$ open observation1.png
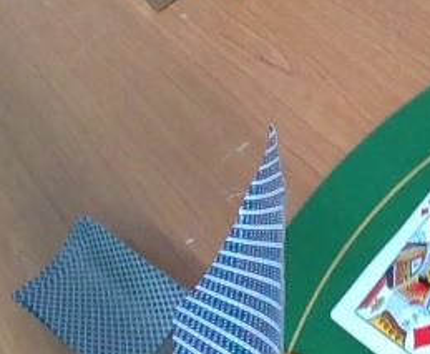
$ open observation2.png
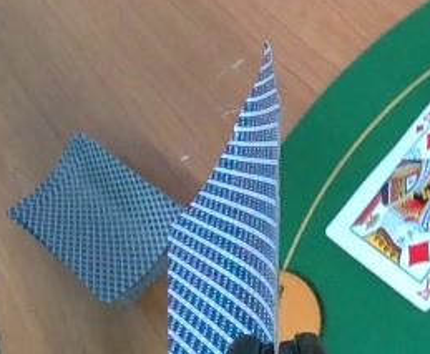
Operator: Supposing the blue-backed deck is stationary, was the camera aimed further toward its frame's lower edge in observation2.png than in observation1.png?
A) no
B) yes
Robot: B
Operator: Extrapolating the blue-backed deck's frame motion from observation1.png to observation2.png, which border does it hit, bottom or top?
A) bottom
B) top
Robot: B
